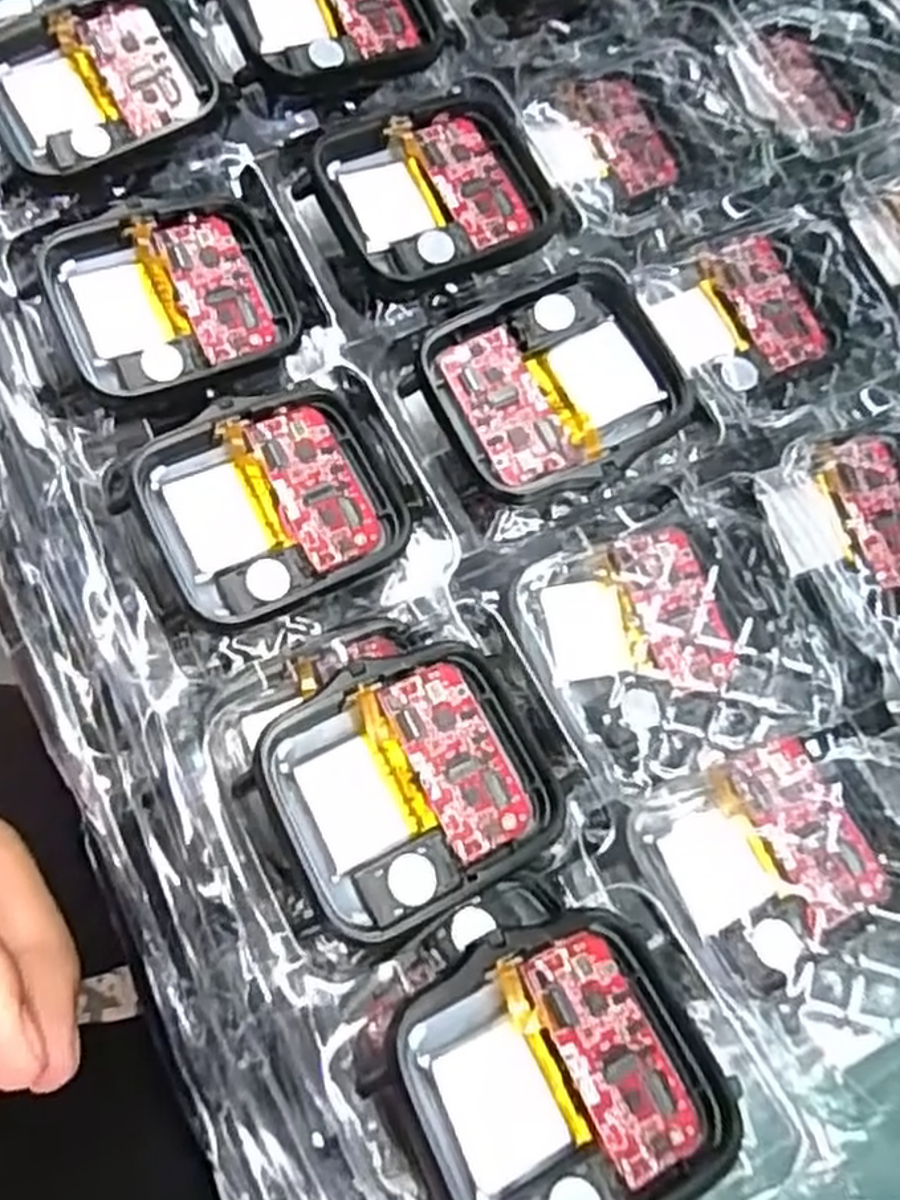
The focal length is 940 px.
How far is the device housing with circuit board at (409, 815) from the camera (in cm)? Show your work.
Edge pixels: (288, 853), (519, 715)
True size ≈ 4.3 cm
Size in the image = sqrt((519 - 288)^2 + (853 - 715)^2) = 269 px
Depth = focal length * true size / size in the image = 940 * 4.3 / 269 = 15.0 cm
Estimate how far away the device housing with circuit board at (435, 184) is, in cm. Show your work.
Edge pixels: (331, 228), (532, 157)
True size ≈ 4.2 cm
Size in the image = sqrt((532 - 331)^2 + (228 - 157)^2) = 213 px
Depth = focal length * true size / size in the image = 940 * 4.2 / 213 = 18.5 cm
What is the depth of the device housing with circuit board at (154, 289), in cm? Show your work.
Edge pixels: (59, 328), (278, 262)
True size ≈ 4.3 cm
Size in the image = sqrt((278 - 59)^2 + (328 - 262)^2) = 229 px
Depth = focal length * true size / size in the image = 940 * 4.3 / 229 = 17.7 cm
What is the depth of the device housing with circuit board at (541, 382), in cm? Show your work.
Edge pixels: (448, 433), (661, 336)
True size ≈ 4.3 cm
Size in the image = sqrt((661 - 448)^2 + (433 - 336)^2) = 234 px
Depth = focal length * true size / size in the image = 940 * 4.3 / 234 = 17.3 cm
